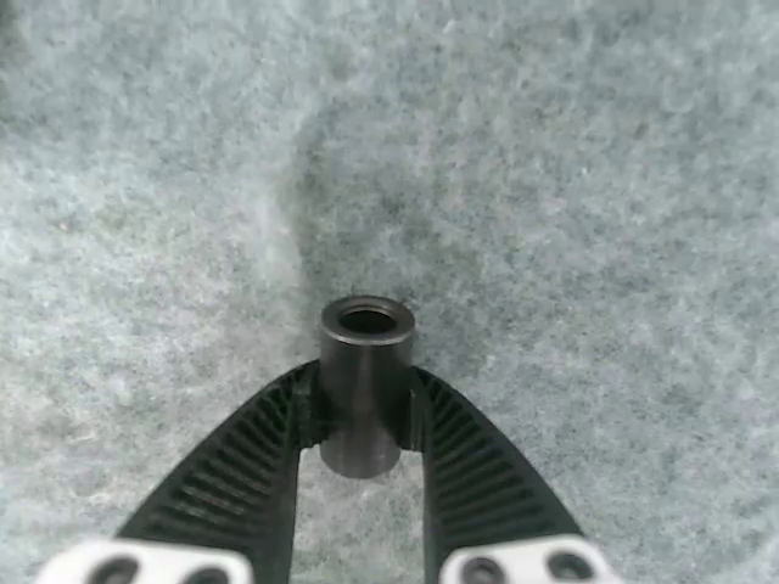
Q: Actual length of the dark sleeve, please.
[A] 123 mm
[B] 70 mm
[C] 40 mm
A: [C]
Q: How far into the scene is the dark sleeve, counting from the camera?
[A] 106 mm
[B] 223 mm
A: [A]
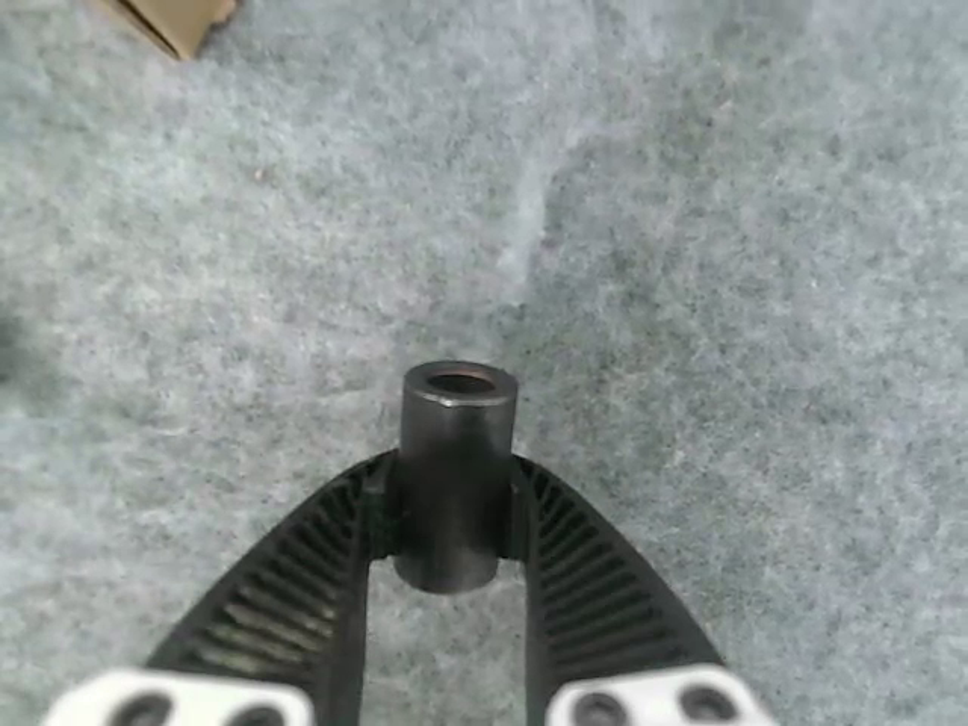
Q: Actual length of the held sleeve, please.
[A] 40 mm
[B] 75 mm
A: [A]
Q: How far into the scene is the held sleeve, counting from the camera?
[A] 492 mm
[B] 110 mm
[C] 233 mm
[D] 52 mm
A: [B]
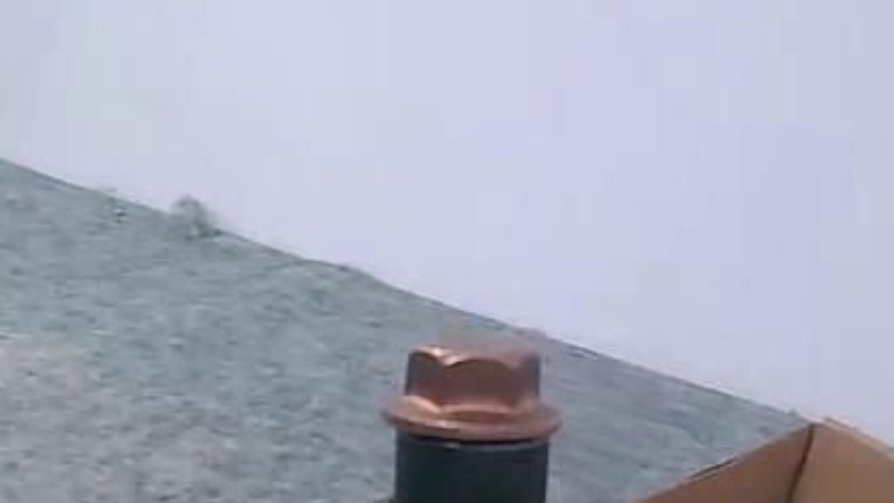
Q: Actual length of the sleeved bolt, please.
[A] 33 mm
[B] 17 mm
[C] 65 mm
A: [B]
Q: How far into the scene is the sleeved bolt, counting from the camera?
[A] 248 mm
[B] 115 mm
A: [B]
